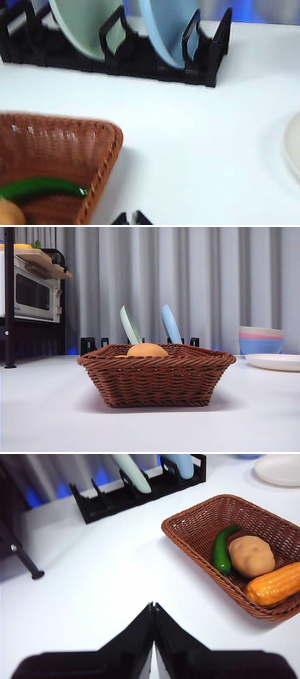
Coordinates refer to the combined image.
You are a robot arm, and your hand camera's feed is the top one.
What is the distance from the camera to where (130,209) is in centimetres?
43.6

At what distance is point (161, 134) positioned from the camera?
1.765 ft

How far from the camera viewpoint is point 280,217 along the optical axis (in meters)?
0.42

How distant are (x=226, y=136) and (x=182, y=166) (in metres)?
0.08

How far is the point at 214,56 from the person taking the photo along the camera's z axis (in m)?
0.59

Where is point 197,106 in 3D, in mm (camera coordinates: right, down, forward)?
(70, -8, 584)

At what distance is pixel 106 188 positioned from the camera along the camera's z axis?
0.46 metres

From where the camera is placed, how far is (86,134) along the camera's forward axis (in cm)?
46.4

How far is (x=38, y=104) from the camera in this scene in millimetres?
605

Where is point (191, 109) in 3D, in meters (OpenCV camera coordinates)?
(0.061, -0.004, 0.579)

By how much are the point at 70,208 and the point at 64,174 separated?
0.188 feet

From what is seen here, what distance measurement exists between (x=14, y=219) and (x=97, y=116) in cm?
24.3

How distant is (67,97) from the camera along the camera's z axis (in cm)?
61.7

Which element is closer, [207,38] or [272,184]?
[272,184]

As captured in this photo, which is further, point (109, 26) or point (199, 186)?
point (109, 26)

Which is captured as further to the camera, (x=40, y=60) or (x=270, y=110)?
(x=40, y=60)

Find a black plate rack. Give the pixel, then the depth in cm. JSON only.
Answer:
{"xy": [107, 51], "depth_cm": 64.6}

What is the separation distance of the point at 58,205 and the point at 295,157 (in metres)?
0.28
